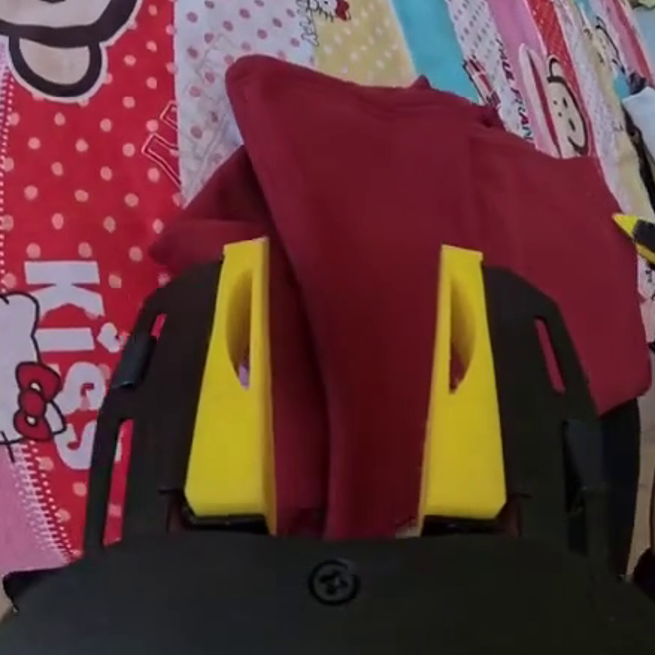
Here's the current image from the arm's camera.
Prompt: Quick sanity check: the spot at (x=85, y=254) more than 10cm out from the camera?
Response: Yes.

